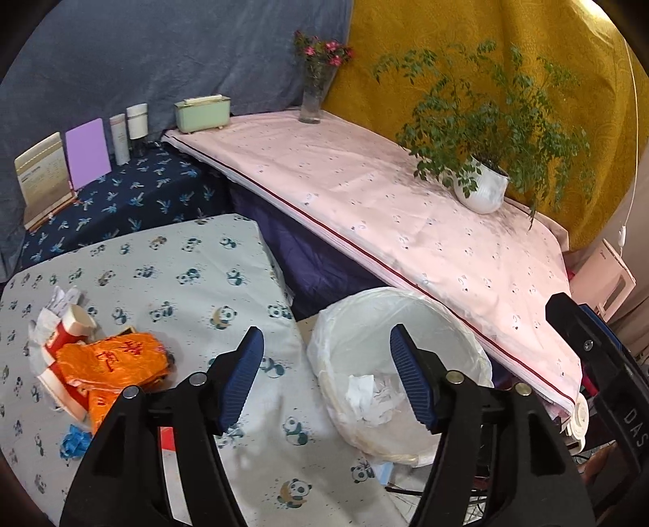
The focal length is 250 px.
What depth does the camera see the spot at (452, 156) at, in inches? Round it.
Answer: 21 inches
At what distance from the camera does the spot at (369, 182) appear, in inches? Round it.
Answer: 23 inches
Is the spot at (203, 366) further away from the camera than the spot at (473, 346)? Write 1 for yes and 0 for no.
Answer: 0
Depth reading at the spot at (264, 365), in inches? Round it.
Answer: 10 inches
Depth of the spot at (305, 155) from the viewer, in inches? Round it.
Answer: 25 inches
